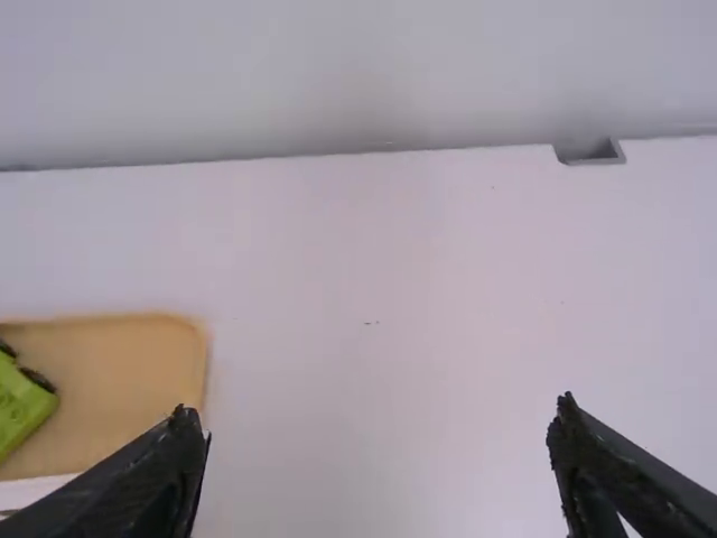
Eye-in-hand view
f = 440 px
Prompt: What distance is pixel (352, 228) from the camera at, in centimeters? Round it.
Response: 38 centimeters

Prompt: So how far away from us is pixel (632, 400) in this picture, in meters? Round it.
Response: 0.31 meters

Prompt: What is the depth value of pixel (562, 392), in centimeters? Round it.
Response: 31 centimeters

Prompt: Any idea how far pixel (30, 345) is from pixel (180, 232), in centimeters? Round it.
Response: 14 centimeters

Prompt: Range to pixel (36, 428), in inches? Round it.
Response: 11 inches

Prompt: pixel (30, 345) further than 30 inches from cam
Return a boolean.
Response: False

